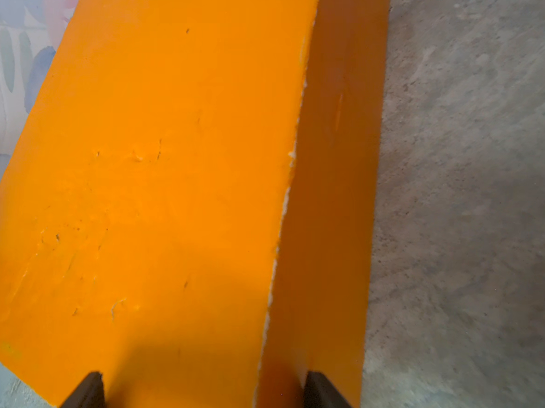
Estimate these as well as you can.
* **the surface at (245, 269) ↔ the surface at (167, 23) distance:** 5.5 in
* **distance the surface at (420, 180) to the surface at (32, 325):** 8.5 in
* **the surface at (366, 392) depth estimate:** 6.6 in
* **distance the surface at (230, 141) to the surface at (323, 352):** 3.1 in
